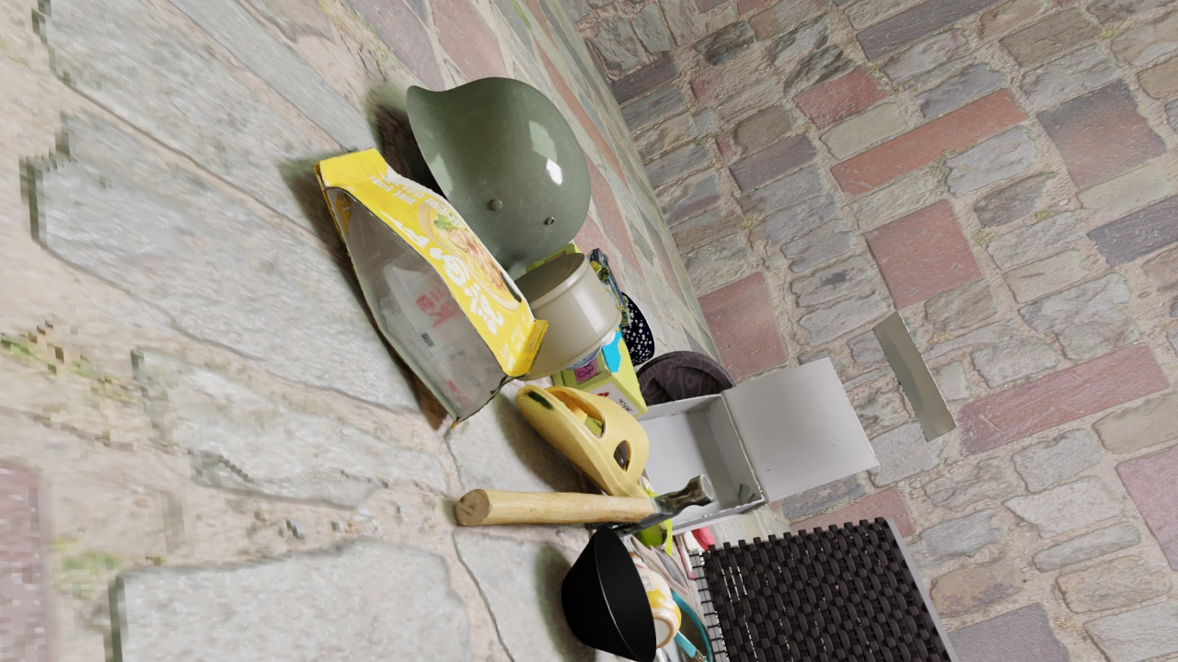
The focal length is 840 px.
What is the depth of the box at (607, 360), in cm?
107.9
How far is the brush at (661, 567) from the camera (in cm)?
92.6
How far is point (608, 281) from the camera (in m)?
1.034
